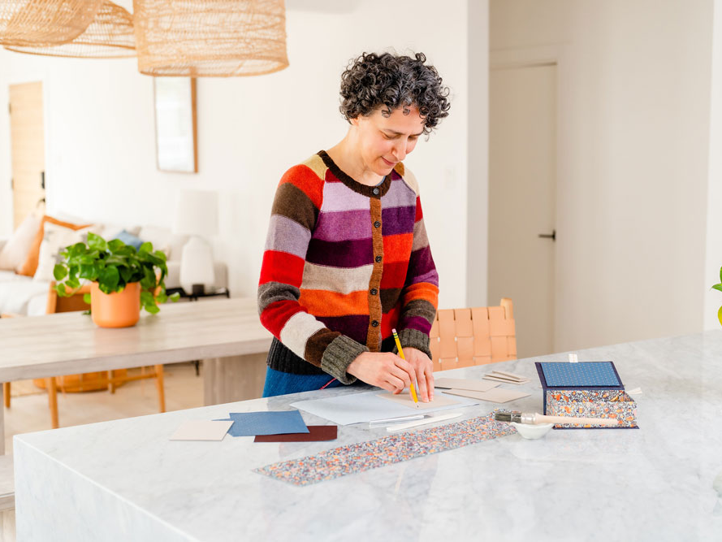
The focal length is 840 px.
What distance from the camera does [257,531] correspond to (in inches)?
40.5

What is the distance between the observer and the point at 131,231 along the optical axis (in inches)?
261

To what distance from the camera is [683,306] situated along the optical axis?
427cm

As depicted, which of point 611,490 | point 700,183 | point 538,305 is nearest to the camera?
point 611,490

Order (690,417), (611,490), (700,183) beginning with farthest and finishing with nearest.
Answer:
(700,183) → (690,417) → (611,490)

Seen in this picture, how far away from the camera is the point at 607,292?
4687 mm

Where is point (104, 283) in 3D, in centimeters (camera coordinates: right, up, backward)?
(-92, -4, -304)

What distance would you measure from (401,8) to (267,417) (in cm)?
351

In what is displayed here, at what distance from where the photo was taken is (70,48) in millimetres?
3624

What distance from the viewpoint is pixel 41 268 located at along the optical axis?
249 inches

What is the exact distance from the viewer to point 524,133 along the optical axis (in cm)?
516

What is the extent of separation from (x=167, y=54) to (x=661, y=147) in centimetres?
266

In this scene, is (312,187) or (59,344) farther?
(59,344)

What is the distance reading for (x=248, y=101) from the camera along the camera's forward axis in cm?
587

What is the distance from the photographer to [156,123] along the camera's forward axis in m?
6.80

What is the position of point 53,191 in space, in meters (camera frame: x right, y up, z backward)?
(-3.12, 0.81, -8.61)

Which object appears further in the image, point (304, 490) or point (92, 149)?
point (92, 149)

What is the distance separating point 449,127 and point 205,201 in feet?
6.97

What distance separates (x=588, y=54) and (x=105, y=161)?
15.4 ft

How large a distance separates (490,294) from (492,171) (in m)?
0.80

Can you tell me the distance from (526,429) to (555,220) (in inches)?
147

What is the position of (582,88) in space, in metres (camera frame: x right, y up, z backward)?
(1.26, 1.04, -4.75)
